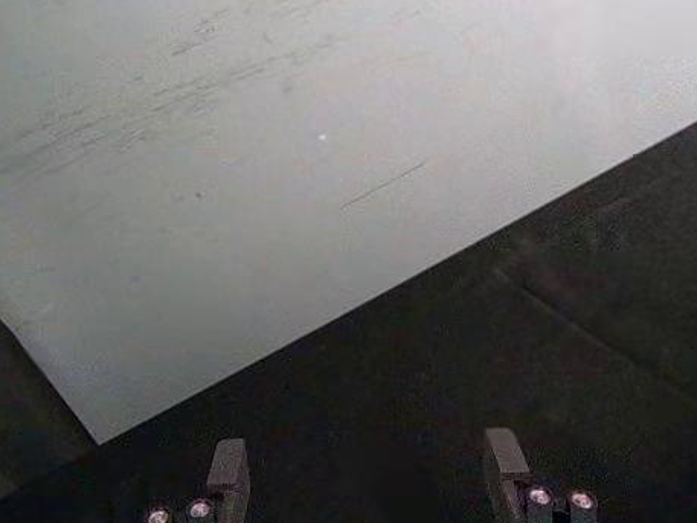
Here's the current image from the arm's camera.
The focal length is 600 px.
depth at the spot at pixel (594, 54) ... 79cm.
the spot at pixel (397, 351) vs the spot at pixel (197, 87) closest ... The spot at pixel (397, 351).
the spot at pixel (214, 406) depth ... 41cm.
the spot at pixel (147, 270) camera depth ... 68cm.
